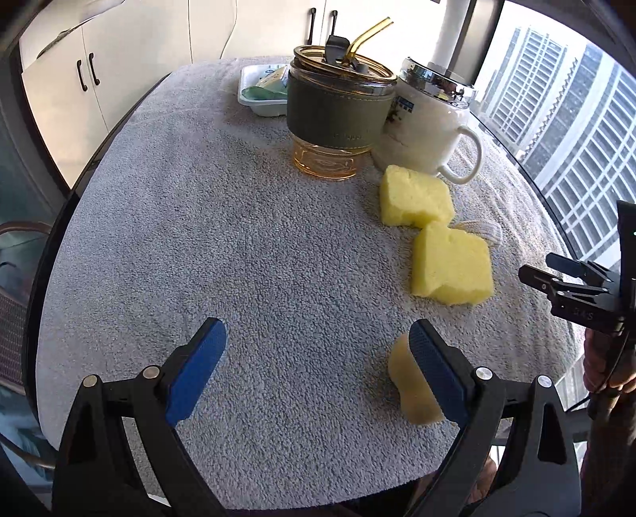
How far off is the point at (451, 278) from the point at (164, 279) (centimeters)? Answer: 20.3 centimetres
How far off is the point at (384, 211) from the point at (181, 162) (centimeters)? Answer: 20.7 centimetres
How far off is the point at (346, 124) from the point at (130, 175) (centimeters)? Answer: 23.0 centimetres
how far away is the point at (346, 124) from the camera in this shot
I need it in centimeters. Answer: 16.2 centimetres
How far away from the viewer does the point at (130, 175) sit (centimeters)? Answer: 20.2 centimetres
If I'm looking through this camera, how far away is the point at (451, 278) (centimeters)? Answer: 15.1 centimetres
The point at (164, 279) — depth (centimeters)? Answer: 15.2 centimetres
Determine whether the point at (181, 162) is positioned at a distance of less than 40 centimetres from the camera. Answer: yes
